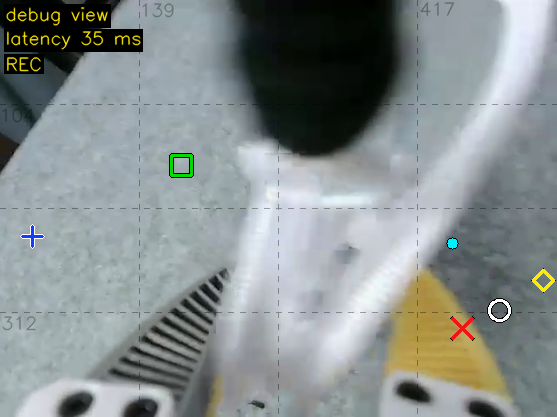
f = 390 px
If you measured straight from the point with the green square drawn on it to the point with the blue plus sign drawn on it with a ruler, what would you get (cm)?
approximately 17.5cm
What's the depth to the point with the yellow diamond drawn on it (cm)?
approximately 24.1cm
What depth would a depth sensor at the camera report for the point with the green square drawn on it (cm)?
approximately 35.9cm
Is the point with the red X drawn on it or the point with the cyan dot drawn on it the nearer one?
the point with the red X drawn on it
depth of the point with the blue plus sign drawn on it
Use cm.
approximately 39.7cm
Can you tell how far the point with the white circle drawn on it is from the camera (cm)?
approximately 24.4cm
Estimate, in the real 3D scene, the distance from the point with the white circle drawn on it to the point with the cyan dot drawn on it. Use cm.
approximately 4.8cm
